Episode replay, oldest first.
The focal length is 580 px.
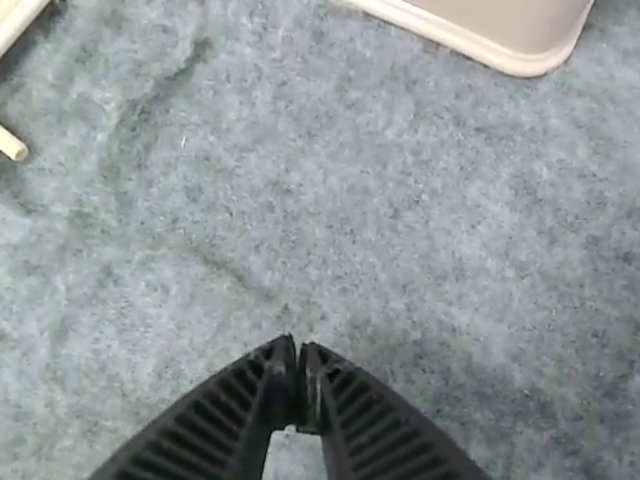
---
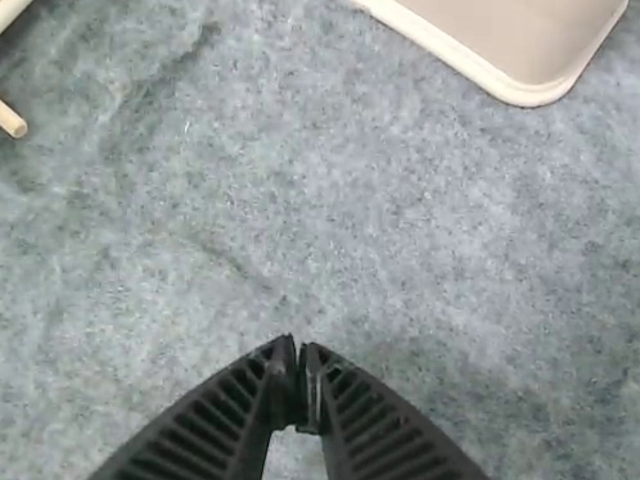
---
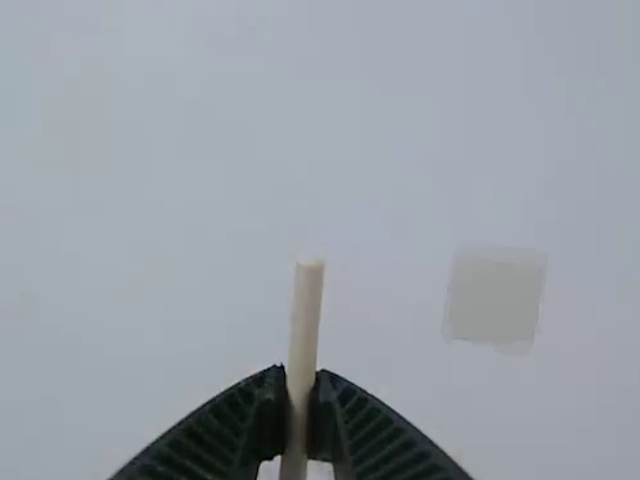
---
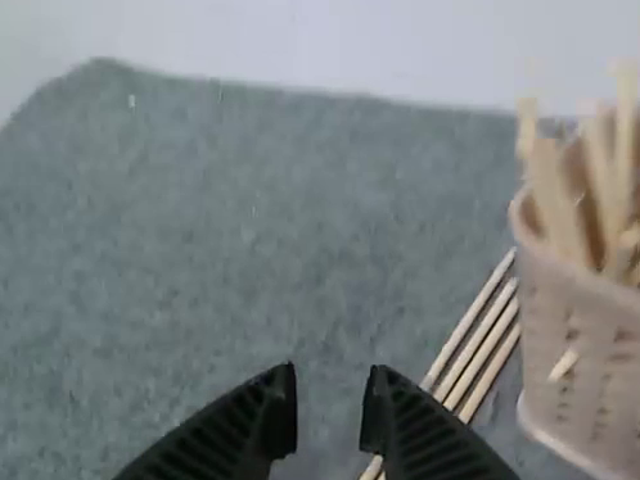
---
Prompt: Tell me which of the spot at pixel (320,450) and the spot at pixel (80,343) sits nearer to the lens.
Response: spot at pixel (320,450)

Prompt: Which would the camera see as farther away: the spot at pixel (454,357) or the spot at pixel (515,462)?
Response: spot at pixel (454,357)

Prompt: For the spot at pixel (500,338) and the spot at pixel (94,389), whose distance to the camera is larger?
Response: spot at pixel (94,389)

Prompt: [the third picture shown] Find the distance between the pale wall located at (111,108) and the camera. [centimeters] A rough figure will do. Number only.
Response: 38

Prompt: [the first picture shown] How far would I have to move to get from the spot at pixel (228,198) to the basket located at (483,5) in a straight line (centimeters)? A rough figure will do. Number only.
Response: 9

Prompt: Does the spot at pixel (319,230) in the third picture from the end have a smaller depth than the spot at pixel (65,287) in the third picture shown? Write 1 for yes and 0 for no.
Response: 1

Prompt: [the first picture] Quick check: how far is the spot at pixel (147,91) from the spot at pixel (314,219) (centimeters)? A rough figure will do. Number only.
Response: 7

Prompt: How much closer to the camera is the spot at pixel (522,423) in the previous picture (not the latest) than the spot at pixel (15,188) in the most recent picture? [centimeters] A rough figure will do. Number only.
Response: 19

